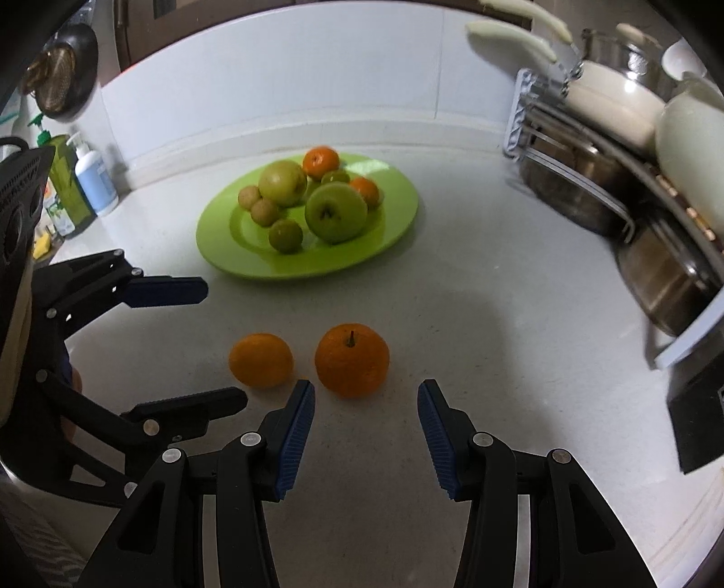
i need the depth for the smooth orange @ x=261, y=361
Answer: Looks like 5.7 in.
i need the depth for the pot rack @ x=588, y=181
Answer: Looks like 8.4 in.
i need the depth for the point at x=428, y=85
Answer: Looks like 12.3 in.
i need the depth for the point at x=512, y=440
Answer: Looks like 5.5 in.
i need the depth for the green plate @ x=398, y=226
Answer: Looks like 8.7 in.
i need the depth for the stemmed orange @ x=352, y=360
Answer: Looks like 5.4 in.
